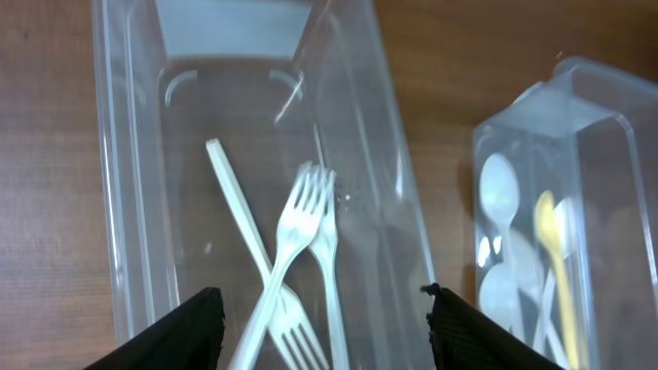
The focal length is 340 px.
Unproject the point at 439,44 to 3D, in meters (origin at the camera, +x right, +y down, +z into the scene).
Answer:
(0.109, -0.140, 0.328)

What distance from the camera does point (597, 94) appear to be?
0.849 ft

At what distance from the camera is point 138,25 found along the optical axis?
188mm

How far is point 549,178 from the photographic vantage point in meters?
0.331

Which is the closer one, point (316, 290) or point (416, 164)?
point (316, 290)

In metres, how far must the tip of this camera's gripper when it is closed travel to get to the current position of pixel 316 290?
0.149

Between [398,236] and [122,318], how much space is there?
19.7 centimetres

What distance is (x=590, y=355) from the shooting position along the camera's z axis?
303mm

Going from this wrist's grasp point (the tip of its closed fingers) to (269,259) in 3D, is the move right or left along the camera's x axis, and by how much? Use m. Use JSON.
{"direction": "left", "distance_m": 0.041}

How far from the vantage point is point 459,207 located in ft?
0.970

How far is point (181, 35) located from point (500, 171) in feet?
0.890

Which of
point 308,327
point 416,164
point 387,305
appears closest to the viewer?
point 308,327

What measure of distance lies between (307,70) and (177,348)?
0.737 ft

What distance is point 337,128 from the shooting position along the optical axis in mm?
252

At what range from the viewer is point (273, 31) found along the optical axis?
0.223 meters

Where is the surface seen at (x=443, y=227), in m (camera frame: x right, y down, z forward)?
(0.098, 0.036, 0.286)

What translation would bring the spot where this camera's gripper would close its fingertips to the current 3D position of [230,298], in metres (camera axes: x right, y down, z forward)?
(-0.064, 0.041, 0.124)

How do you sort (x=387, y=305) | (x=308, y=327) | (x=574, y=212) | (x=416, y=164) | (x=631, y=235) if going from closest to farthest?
(x=308, y=327), (x=387, y=305), (x=416, y=164), (x=574, y=212), (x=631, y=235)

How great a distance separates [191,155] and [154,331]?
0.593ft

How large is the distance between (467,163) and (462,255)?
8.4 cm

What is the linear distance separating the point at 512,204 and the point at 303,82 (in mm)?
209

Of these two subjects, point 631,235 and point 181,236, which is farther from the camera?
point 631,235

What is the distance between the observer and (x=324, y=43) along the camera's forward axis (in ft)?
0.735

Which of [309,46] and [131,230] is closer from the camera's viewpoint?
[131,230]

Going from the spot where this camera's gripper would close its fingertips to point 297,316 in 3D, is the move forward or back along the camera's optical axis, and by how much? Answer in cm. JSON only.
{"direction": "forward", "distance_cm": 13.3}

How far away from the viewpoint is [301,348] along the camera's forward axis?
22.8 cm

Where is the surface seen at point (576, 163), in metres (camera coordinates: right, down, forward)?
(0.249, -0.022, 0.333)
